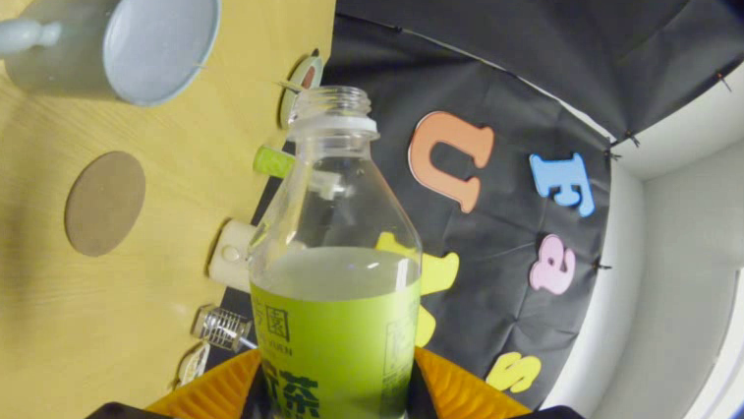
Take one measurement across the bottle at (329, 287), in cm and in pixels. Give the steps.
Actual span: about 5.4 cm
Edge pixels: (251, 287), (419, 287)
Span in the image = 419 - 251 = 168 px
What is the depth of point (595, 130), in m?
1.081
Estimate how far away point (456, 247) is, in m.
0.920
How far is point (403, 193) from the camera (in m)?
0.905
